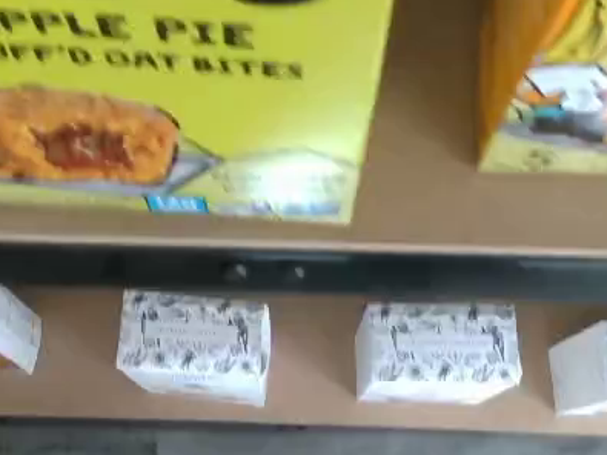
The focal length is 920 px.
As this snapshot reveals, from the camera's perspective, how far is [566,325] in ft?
3.140

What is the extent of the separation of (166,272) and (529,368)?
0.679m

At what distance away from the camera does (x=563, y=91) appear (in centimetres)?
25.7

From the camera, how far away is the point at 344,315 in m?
0.962

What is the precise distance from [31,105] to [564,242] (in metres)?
0.173

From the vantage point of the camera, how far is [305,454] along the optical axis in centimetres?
98.5

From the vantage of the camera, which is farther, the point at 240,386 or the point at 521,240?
the point at 240,386

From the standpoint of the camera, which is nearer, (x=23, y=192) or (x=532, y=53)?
(x=532, y=53)

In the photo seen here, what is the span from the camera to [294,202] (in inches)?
11.34

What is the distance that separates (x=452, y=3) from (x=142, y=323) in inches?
19.78

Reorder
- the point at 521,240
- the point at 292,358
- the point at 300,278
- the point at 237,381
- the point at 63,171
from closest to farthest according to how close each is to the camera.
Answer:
the point at 63,171 < the point at 521,240 < the point at 300,278 < the point at 237,381 < the point at 292,358

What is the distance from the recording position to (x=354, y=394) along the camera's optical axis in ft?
3.077

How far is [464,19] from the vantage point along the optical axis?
0.328 metres

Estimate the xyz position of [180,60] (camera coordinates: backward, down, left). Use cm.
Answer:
(-21.4, -3.9, 2.8)

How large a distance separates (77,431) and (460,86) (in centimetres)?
78.1

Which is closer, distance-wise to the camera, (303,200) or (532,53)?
(532,53)

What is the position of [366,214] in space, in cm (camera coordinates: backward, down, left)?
(-30.6, -0.4, -2.1)

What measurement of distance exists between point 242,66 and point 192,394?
27.90 inches

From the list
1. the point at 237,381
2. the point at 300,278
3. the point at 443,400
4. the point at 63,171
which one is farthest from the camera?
the point at 443,400

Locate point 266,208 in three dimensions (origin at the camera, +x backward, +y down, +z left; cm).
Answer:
(-29.4, -0.6, 1.2)

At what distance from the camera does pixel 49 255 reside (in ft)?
1.055

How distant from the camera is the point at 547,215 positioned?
12.08 inches

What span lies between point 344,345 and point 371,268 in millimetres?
638
